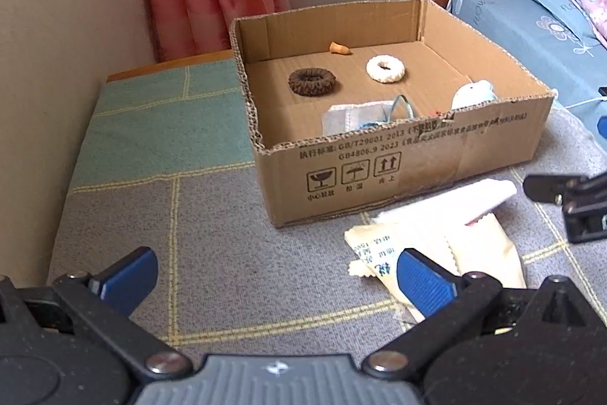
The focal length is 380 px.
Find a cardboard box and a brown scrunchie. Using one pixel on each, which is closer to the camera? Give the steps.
Cardboard box: pixel (311, 176), depth ≈ 24.6 cm
Brown scrunchie: pixel (305, 80), depth ≈ 38.4 cm
Depths: 24.6 < 38.4
Closer to the camera: cardboard box
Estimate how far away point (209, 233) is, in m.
0.280
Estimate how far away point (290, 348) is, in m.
0.210
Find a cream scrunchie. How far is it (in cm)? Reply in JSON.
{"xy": [384, 69], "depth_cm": 39.8}
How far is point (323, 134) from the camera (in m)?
0.321
